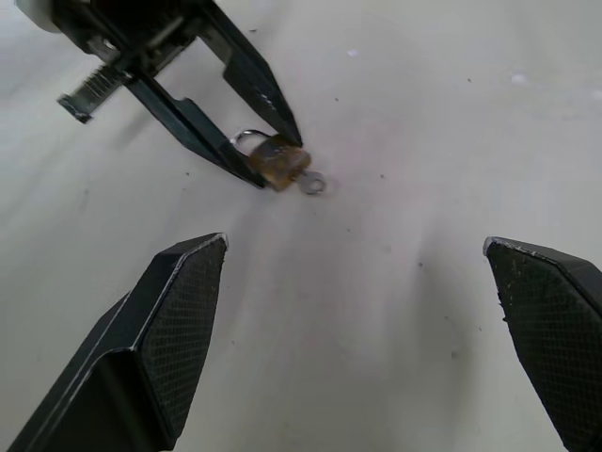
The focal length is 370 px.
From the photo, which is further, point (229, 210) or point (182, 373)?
point (229, 210)

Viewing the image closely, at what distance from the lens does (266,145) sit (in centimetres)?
17.2

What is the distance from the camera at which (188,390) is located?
0.241 feet

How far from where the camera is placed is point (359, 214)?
0.157m

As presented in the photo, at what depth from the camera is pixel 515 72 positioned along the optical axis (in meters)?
0.189

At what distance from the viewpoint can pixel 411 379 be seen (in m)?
0.121

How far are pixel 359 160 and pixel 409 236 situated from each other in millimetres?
44

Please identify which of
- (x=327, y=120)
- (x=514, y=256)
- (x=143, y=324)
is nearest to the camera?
(x=143, y=324)

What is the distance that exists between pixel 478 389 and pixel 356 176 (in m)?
0.095

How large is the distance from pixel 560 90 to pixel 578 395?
16.8 centimetres

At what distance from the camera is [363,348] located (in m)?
0.128

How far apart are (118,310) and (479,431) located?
0.107 m

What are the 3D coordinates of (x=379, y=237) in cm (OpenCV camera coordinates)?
(3.3, 0.5, 15.0)

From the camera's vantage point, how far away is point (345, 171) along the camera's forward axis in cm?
16.9

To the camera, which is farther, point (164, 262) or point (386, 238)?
point (386, 238)

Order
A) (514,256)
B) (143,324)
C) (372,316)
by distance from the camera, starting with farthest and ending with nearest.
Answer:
1. (372,316)
2. (514,256)
3. (143,324)

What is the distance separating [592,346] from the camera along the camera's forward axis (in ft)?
0.210

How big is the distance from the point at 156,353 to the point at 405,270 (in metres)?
0.101

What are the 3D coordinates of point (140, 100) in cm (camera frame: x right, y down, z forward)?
(-6.5, -5.2, 15.3)

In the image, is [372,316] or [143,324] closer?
[143,324]

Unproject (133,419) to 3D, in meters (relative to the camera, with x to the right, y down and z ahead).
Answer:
(-0.027, 0.033, 0.061)

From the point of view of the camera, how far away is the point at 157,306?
0.213 ft
